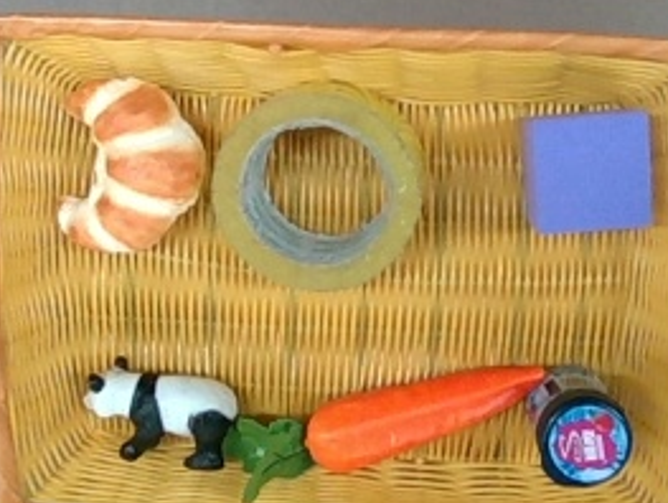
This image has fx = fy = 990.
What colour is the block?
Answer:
Purple-blue
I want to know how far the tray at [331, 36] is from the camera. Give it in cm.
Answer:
50.9
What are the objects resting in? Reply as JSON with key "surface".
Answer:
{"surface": "woven basket"}
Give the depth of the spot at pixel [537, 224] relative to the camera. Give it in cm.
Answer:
51.0
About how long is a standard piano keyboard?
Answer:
About 1.2 metres
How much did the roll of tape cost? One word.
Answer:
Unknown
